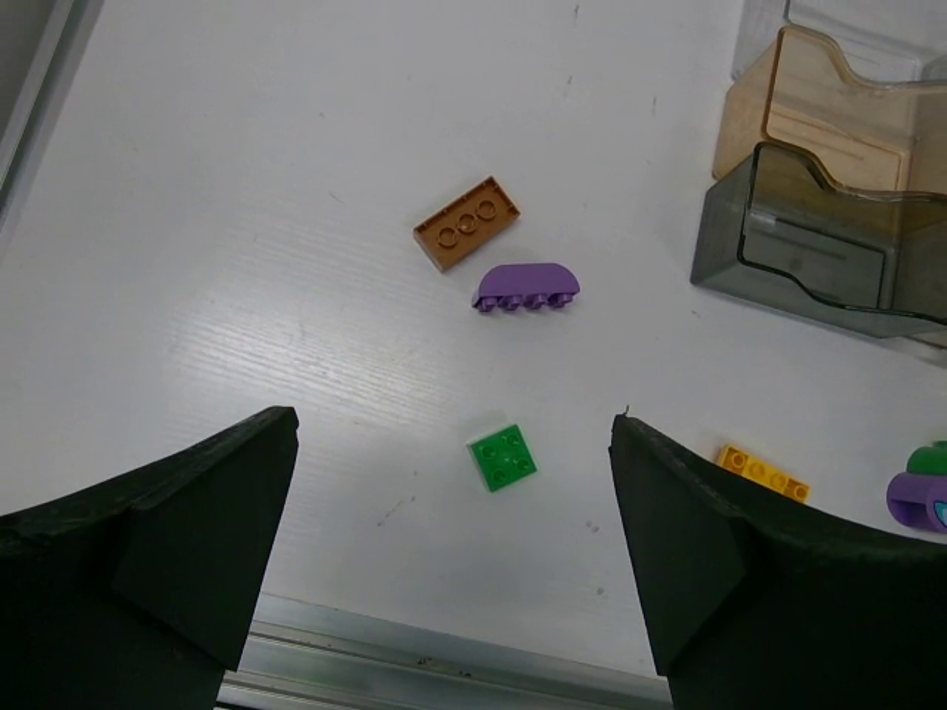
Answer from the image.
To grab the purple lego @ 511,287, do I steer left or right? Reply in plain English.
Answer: To center on the purple lego @ 511,287, the arm must translate right.
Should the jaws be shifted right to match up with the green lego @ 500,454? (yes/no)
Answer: Yes
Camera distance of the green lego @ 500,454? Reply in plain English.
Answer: Along the camera's viewing axis, the green lego @ 500,454 is 34.9 cm out.
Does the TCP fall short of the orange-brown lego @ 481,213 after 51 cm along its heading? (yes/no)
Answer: No
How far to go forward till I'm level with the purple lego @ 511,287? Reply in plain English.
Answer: Along the gripper's pointing direction, the purple lego @ 511,287 lies ahead of the fingertips by 17.3 cm.
